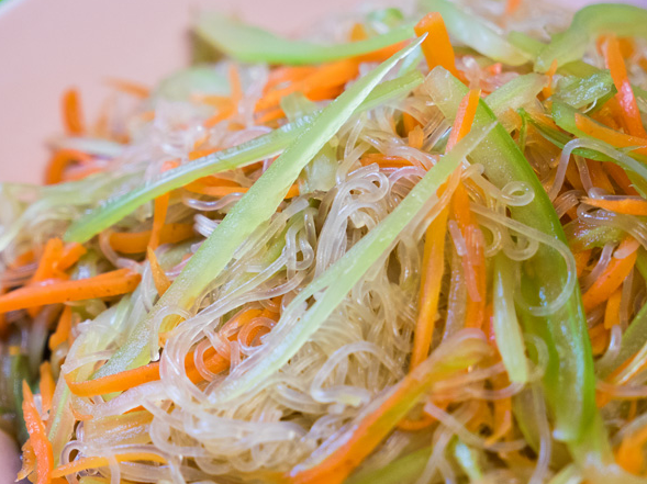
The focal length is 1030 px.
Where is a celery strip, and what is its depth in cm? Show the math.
Location: (242, 220)
Edge pixels: (55, 430), (415, 40)
Size in the image = √((415 - 55)² + (430 - 40)²) = 531 px
Physical size ≈ 7.6 cm
Depth = focal length · physical size / size in the image = 1030 · 7.6 / 531 = 14.7 cm
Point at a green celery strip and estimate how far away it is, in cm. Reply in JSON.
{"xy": [202, 168], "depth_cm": 15.8}
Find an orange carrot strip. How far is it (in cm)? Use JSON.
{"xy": [64, 292], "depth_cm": 16.4}
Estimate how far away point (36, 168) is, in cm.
20.4
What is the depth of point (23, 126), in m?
0.203
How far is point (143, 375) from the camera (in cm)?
14.3
